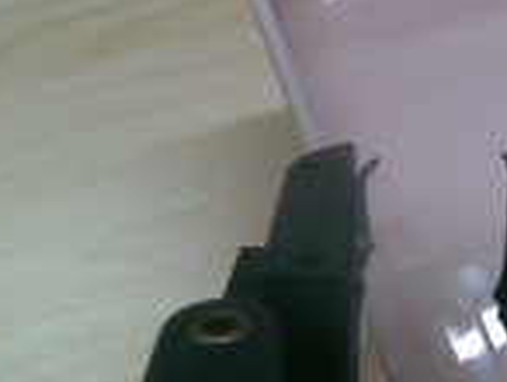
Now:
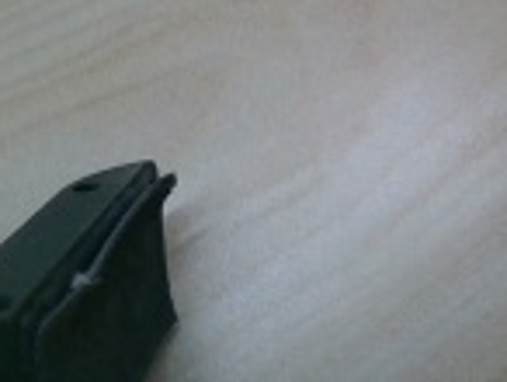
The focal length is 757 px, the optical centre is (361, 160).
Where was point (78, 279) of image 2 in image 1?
on the gripper
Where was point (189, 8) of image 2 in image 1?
out of view
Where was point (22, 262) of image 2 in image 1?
on the gripper
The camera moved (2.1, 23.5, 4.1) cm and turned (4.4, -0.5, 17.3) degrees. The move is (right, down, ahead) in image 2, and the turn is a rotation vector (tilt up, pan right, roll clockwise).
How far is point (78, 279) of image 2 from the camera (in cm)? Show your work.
Same point in image 1: it moves with the camera, so can't triangulate
Estimated depth ~ 6.8 cm
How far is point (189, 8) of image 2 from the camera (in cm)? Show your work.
Same point in image 1: out of view, so can't triangulate
Estimated depth ~ 12.1 cm
